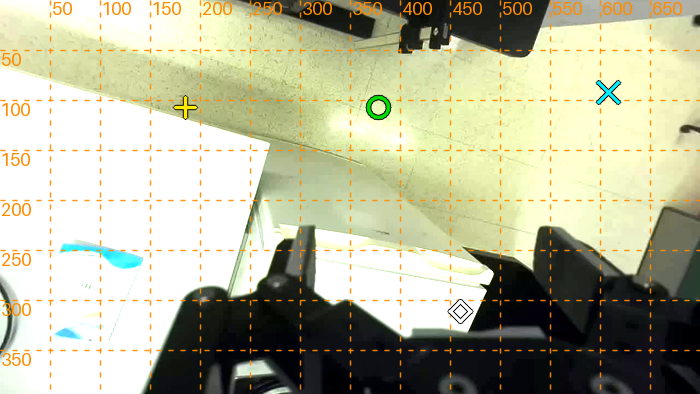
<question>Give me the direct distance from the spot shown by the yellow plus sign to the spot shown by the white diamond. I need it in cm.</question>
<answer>121.0 centimetres.</answer>
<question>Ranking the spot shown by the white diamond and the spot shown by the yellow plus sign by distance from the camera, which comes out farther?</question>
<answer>The spot shown by the yellow plus sign.</answer>
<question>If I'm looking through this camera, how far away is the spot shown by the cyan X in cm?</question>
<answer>195.0 centimetres.</answer>
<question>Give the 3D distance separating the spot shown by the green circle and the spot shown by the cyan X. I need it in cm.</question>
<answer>117.9 centimetres.</answer>
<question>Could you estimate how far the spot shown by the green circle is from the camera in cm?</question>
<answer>167.5 centimetres.</answer>
